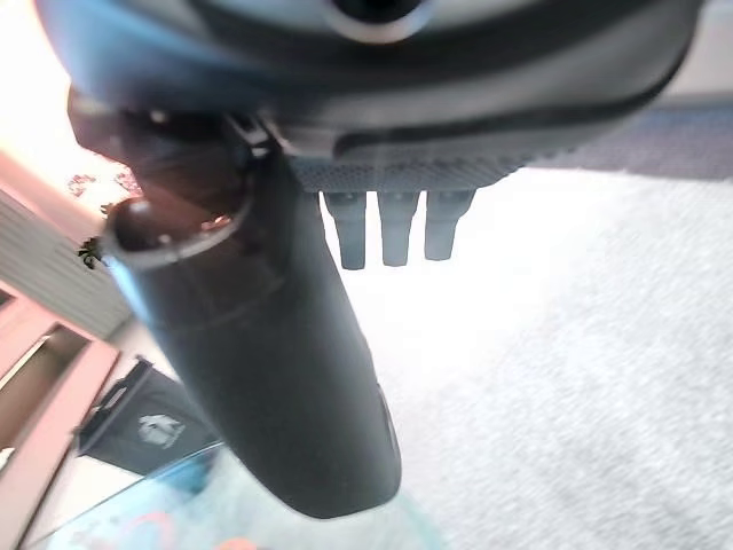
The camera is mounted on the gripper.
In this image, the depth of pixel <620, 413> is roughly 43.5 cm.
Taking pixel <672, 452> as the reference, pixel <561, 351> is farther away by 16.3 cm.
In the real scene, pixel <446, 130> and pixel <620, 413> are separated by 52.5 cm, point to point.
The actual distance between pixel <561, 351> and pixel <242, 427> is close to 58.3 cm.
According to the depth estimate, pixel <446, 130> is 5.5 cm from the camera.
